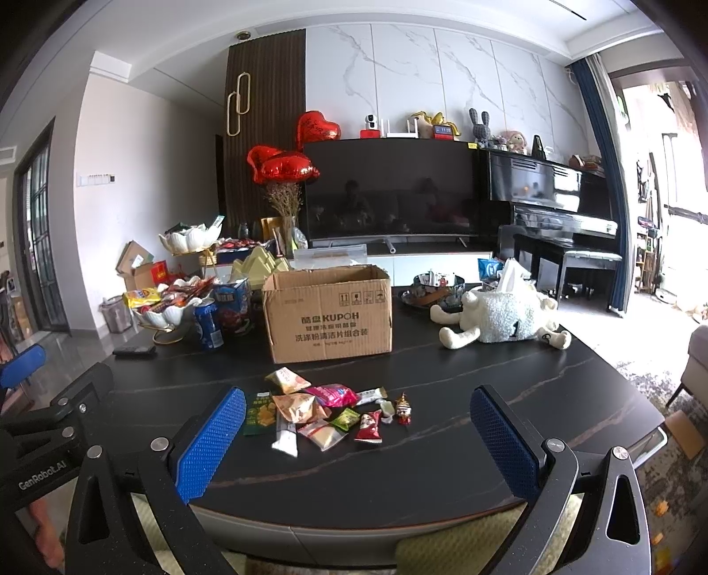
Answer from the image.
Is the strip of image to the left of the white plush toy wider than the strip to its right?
Yes.

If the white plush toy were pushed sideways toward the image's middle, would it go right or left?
Left.

